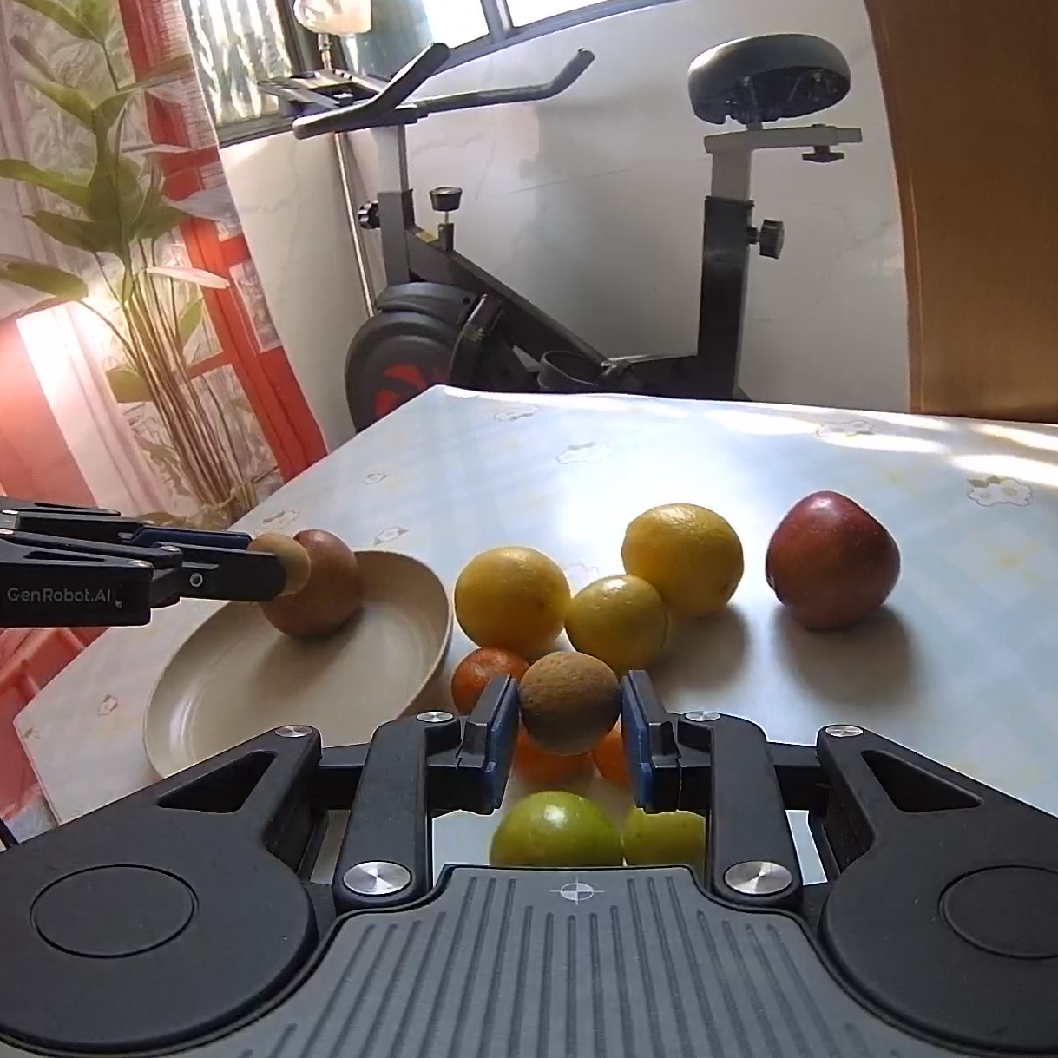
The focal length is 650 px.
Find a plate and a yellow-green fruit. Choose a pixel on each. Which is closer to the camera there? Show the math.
Plate: pixel (253, 693), depth ≈ 34.3 cm
Yellow-green fruit: pixel (614, 622), depth ≈ 28.5 cm
Depths: 28.5 < 34.3
Answer: yellow-green fruit
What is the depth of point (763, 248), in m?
0.775
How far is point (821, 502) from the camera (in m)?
0.284
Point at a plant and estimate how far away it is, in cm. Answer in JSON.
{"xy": [121, 189], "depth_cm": 62.9}
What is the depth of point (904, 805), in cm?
7.3
